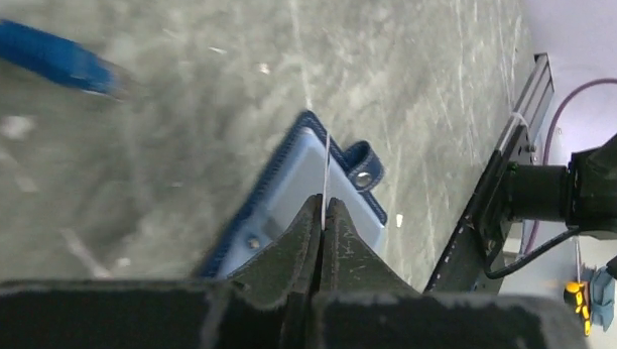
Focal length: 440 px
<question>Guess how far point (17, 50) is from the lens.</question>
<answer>5.4 inches, roughly.</answer>
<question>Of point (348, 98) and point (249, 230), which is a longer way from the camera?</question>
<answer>That's point (348, 98).</answer>
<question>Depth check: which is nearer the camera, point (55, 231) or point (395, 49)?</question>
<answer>Point (55, 231) is the nearer one.</answer>
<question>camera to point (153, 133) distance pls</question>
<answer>Estimated at 7.1 inches.</answer>
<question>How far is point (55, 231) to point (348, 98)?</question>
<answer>approx 6.9 inches</answer>
